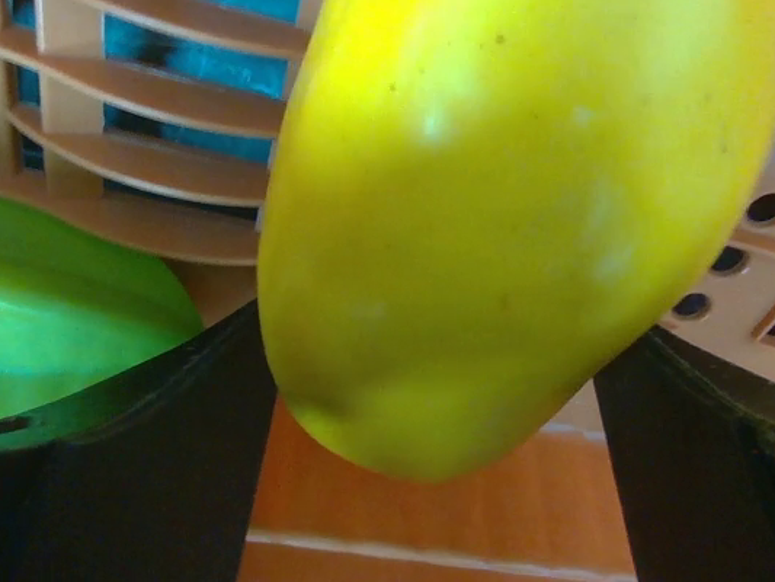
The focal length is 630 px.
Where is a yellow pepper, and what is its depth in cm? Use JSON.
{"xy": [512, 160], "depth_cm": 8.5}
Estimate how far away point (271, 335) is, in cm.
11.6
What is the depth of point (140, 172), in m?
0.12
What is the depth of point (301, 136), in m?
0.09
